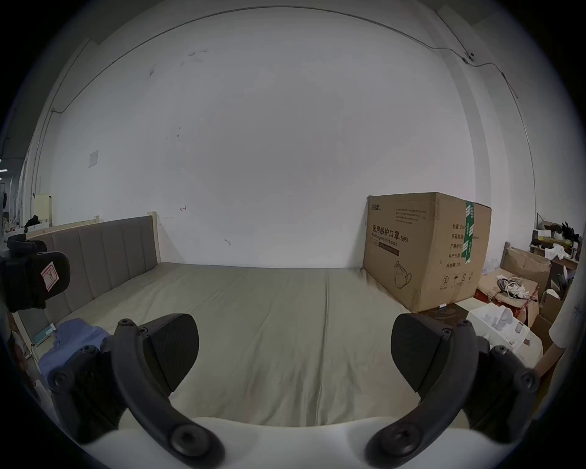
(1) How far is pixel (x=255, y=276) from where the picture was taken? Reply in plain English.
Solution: Relative to the camera, pixel (x=255, y=276) sits at a depth of 94.8 centimetres.
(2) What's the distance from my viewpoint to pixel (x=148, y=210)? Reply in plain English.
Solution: The camera's distance to pixel (x=148, y=210) comes out to 101.2 centimetres.
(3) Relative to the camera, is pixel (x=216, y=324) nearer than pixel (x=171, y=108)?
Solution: yes
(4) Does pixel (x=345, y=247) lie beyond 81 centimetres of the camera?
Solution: yes
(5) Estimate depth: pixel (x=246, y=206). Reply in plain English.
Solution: The camera's distance to pixel (x=246, y=206) comes out to 105.3 centimetres.
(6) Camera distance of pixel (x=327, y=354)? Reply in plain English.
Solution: Looking through the camera, pixel (x=327, y=354) is about 40.6 centimetres away.
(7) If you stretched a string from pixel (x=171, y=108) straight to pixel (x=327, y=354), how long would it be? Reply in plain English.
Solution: Measured point to point, pixel (x=171, y=108) and pixel (x=327, y=354) are 175.1 centimetres apart.
